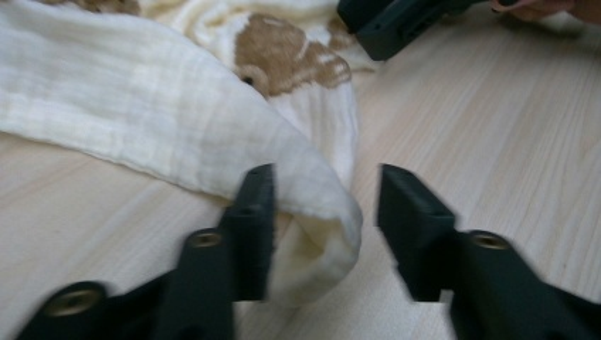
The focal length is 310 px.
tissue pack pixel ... Tissue pack not visible
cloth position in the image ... <142, 106>
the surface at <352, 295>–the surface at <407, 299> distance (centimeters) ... 2
